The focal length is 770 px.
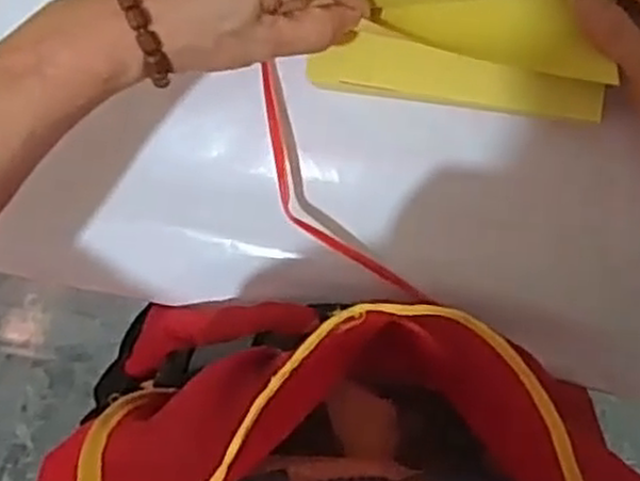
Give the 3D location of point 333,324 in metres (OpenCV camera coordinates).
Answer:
(0.006, 0.024, 0.238)

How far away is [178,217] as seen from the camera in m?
0.46

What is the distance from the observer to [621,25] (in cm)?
35.3

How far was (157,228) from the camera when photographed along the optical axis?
0.46 m

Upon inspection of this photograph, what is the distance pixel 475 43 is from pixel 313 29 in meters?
0.10

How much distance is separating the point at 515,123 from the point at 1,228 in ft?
0.95

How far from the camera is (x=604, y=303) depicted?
44.7 centimetres

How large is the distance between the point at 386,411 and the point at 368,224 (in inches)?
6.77

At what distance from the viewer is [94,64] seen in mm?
320

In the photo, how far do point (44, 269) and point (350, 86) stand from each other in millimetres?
196

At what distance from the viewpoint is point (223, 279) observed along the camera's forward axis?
46.5cm

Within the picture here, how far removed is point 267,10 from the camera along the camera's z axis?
33.1cm

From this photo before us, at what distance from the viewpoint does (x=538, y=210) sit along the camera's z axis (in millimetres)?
455

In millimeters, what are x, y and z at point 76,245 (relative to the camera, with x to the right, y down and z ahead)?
(-132, -1, 459)

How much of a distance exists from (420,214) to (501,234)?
0.169ft

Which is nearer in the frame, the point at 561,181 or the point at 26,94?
the point at 26,94

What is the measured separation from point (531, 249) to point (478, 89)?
4.45 inches

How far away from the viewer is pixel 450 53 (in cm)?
40.0

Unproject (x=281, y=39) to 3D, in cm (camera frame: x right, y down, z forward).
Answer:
(-1.6, -9.0, 33.9)
